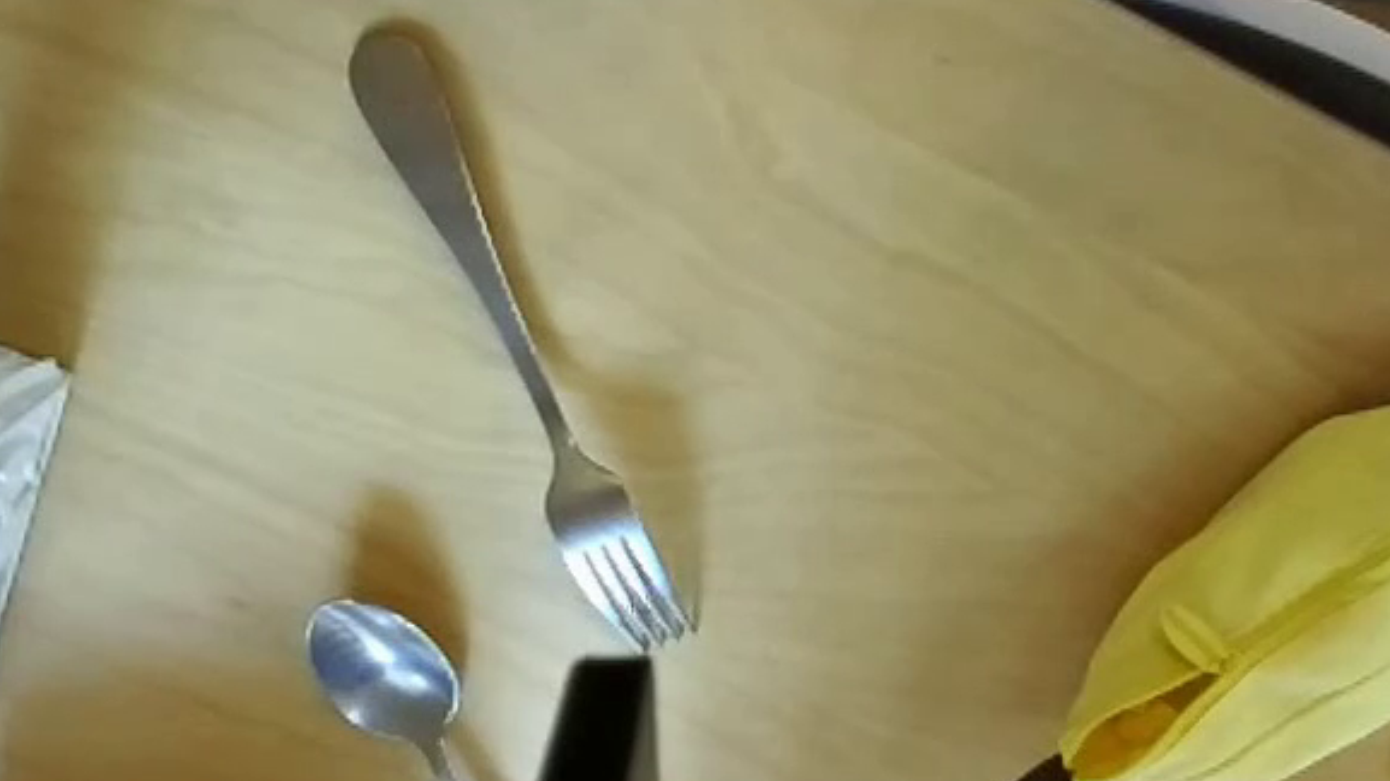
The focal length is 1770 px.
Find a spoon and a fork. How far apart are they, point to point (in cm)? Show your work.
Spoon: at (384, 671), depth ≈ 57.0 cm
Fork: at (497, 324), depth ≈ 53.8 cm
Gap in the image plane ≈ 11.7 cm
Depth gap = 57.0 - 53.8 = 3.2 cm
Straight-line distance = √(gap in the image plane² + depth gap²) = √(11.7² + 3.2²) = 12.1 cm
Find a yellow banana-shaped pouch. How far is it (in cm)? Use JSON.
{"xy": [1355, 586], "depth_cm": 53.4}
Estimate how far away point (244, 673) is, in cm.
58.8
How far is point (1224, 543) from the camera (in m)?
0.555
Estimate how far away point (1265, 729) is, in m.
0.558
